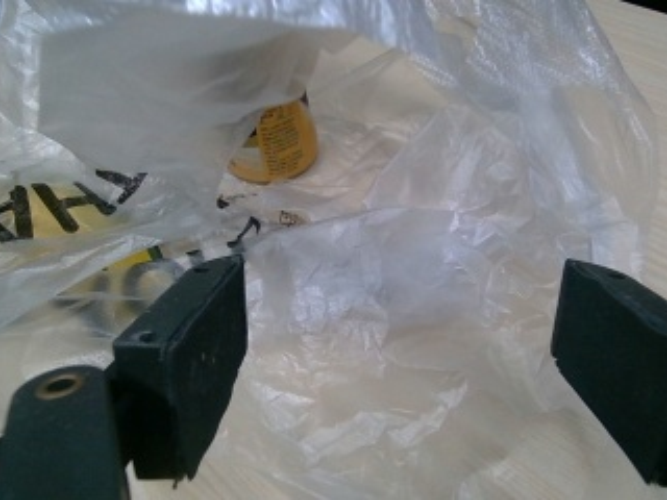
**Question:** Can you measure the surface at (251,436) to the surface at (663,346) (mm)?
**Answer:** 154 mm

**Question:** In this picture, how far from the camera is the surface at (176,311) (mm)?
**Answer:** 74 mm

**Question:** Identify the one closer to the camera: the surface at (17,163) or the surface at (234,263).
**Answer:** the surface at (234,263)

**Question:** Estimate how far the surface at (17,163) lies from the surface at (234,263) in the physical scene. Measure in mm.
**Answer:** 145 mm

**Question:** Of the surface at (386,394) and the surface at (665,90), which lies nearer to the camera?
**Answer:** the surface at (386,394)

